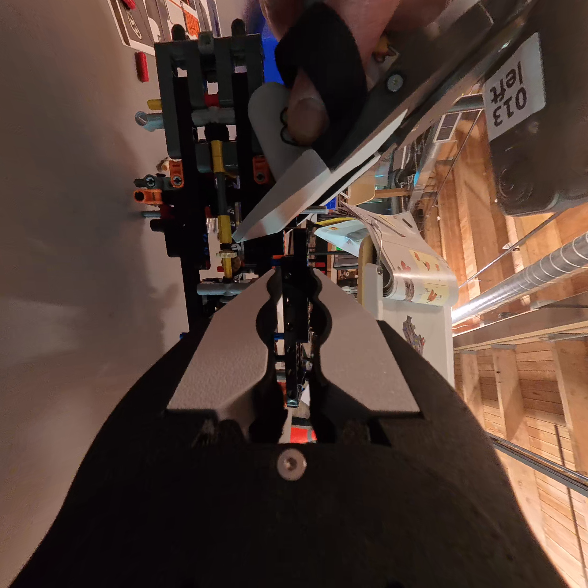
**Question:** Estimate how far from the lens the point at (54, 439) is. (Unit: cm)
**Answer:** 11.7 cm

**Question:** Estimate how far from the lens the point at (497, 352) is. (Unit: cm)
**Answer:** 395.5 cm

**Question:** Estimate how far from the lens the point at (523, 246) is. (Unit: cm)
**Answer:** 320.5 cm

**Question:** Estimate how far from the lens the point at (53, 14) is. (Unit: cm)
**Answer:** 11.5 cm

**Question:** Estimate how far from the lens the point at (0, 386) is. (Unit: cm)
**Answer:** 9.9 cm

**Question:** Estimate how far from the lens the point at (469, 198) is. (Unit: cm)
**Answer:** 469.3 cm

